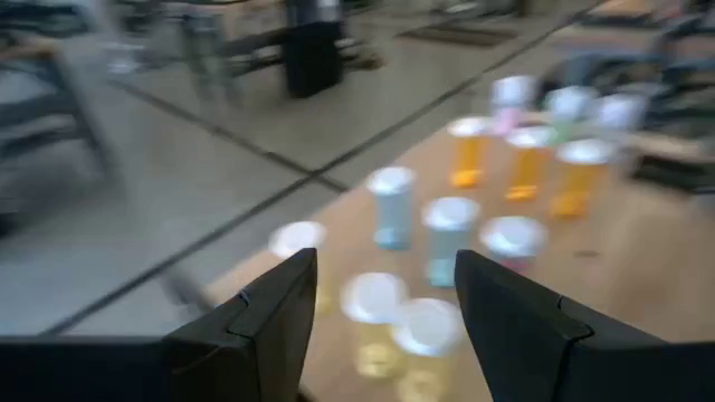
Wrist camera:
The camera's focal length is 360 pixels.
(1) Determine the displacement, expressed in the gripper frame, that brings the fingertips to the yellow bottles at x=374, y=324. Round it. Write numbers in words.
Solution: Left: zero centimetres; down: six centimetres; forward: five centimetres
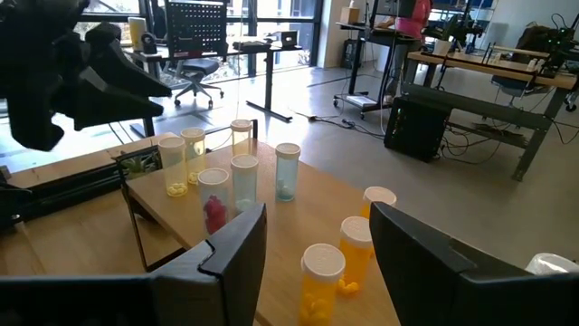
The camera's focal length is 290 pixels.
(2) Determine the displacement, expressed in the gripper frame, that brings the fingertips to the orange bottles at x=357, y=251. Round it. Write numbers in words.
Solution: Right: three centimetres; down: seven centimetres; forward: seven centimetres
